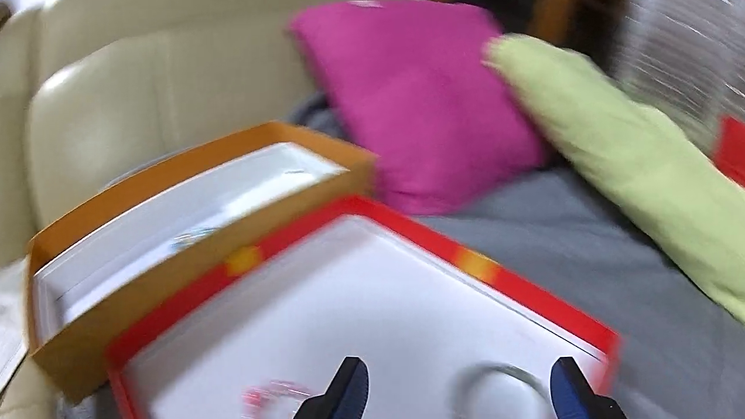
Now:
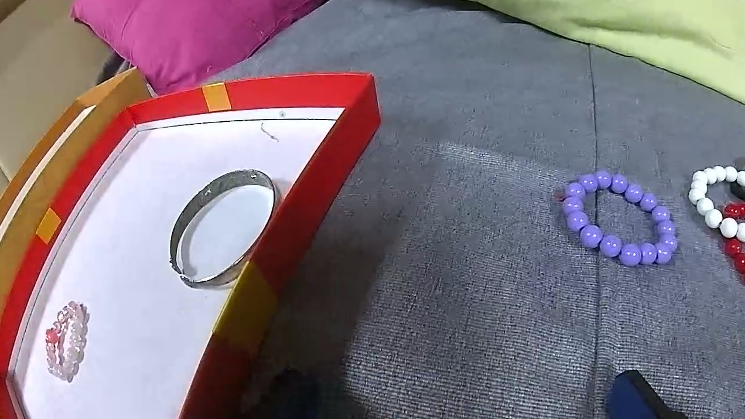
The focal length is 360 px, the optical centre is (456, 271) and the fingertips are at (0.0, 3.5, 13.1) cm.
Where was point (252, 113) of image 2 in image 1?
[508, 301]
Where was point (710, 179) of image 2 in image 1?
out of view
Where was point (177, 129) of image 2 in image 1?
[413, 256]
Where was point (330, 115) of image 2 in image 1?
[579, 345]
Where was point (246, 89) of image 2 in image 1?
[512, 282]
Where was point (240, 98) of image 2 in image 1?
[503, 282]
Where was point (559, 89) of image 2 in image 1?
[700, 357]
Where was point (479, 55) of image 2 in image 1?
[654, 305]
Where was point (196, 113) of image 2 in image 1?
[444, 260]
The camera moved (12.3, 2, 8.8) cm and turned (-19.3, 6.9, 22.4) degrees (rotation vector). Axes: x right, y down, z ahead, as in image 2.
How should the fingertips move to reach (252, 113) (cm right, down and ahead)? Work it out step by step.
Same point in image 1: (508, 301)
Lens distortion: too large to triangulate
Estimated depth ~ 18.6 cm
Right of the camera ~ -13.0 cm
Down from the camera ~ -10.0 cm
From the fingertips = (right, down, depth) - fingertips = (-13.0, -10.0, 18.6) - (0.0, 3.5, 13.1) = (-13.0, -13.5, 5.5) cm
If I closed now, would that point be between the fingertips? no
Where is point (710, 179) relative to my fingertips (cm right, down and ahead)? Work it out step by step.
Same point in image 1: out of view, so can't triangulate
Estimated depth ~ 16.4 cm
Right of the camera ~ 14.6 cm
Down from the camera ~ -5.3 cm
From the fingertips = (right, down, depth) - fingertips = (14.6, -5.3, 16.4) - (0.0, 3.5, 13.1) = (14.6, -8.8, 3.3) cm
If I closed now, would that point be between the fingertips? no
